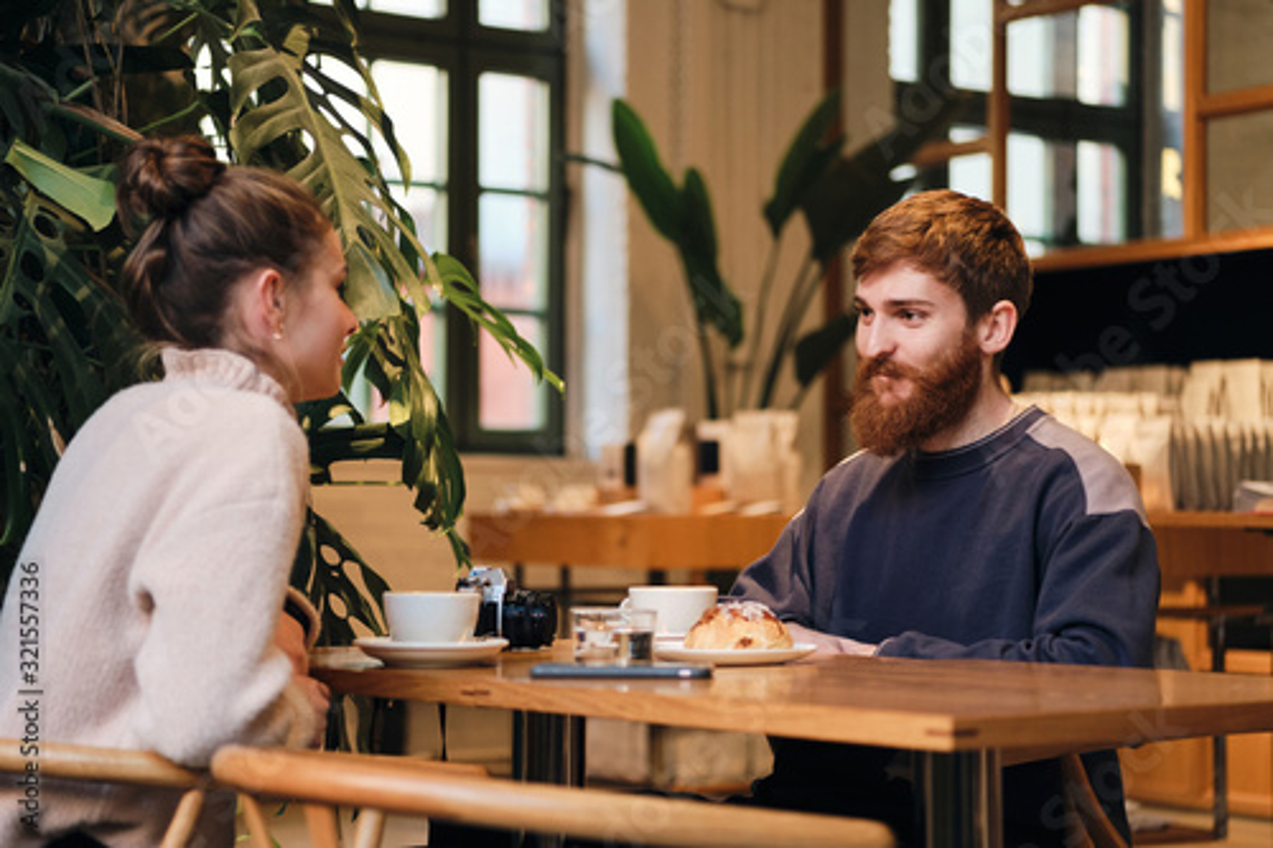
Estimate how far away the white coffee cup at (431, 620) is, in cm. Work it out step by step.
Opposite edges: (384, 614), (479, 614)
Physical size ≈ 9.8 cm
Size in the image = 479 − 384 = 95 px
Focal length ≈ 2730 px
Depth = focal length × physical size ÷ size in the image = 2730 × 9.8 ÷ 95 = 281.6 cm
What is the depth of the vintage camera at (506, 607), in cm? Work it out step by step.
Opposite edges: (456, 588), (556, 624)
Physical size ≈ 11.8 cm
Size in the image = √((556 − 456)² + (624 − 588)²) = 106 px
Depth = focal length × physical size ÷ size in the image = 2730 × 11.8 ÷ 106 = 303.9 cm
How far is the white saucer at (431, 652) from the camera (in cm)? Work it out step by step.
Opposite edges: (357, 646), (507, 647)
Physical size ≈ 15.2 cm
Size in the image = √((507 − 357)² + (647 − 646)²) = 150 px
Depth = focal length × physical size ÷ size in the image = 2730 × 15.2 ÷ 150 = 276.6 cm
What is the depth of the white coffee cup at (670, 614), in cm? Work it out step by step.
Opposite edges: (622, 603), (716, 603)
Physical size ≈ 10.0 cm
Size in the image = 716 − 622 = 94 px
Depth = focal length × physical size ÷ size in the image = 2730 × 10.0 ÷ 94 = 290.4 cm
